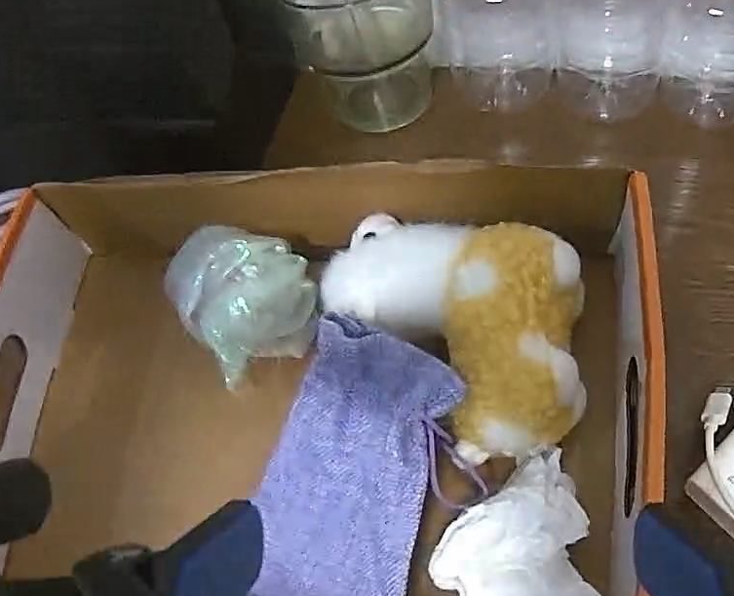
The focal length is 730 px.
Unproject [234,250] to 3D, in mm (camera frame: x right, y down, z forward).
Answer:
(-62, -22, 335)

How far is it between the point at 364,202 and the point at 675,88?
7.74 inches

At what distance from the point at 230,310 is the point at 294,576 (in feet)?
0.406

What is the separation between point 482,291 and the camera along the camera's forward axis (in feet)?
0.983

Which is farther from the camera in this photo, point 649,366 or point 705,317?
point 705,317

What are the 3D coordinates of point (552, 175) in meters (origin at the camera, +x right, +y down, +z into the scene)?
(0.081, -0.055, 0.310)

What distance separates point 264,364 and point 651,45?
266mm

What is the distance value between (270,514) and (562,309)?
160 millimetres

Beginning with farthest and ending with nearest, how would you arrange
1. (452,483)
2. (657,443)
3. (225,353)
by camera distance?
(225,353), (452,483), (657,443)

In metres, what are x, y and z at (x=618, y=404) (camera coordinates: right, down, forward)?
(0.112, 0.047, 0.307)

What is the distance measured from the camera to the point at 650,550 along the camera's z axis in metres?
0.112

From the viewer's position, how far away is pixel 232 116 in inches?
15.72

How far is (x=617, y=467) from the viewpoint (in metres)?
0.297

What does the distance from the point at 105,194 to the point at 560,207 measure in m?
0.238

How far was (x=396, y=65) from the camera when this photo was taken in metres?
0.385

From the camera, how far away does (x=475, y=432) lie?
28.9cm

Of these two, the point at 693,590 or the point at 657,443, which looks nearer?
the point at 693,590

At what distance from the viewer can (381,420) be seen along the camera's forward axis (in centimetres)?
29.1

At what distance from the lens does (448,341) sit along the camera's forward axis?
12.22 inches

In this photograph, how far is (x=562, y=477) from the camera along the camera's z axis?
295mm

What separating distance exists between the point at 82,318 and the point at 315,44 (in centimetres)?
20.7

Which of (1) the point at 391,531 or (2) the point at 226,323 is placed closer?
(1) the point at 391,531

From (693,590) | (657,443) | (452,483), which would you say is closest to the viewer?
(693,590)
